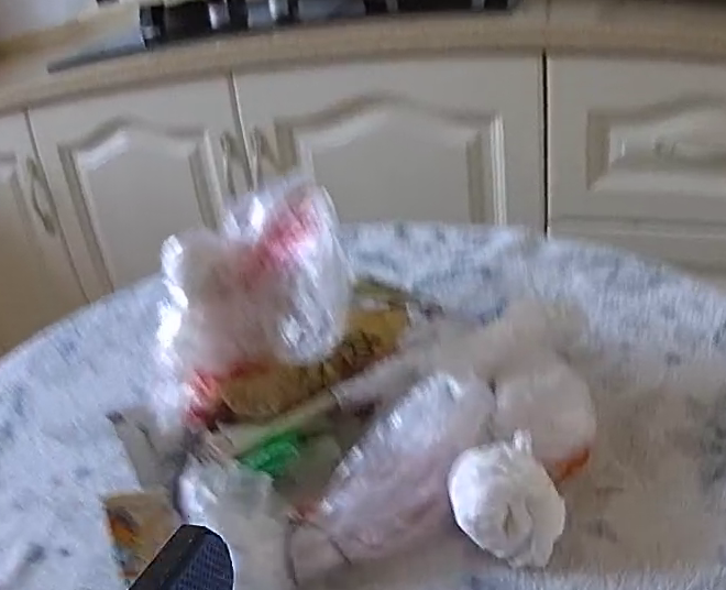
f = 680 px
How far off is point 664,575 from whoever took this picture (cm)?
21.4 cm
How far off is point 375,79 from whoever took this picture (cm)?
78.8 cm
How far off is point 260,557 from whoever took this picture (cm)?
23.0 cm
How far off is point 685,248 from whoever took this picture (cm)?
78.2 cm
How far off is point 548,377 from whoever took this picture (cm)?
25.7 cm
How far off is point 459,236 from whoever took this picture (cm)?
45.7 cm
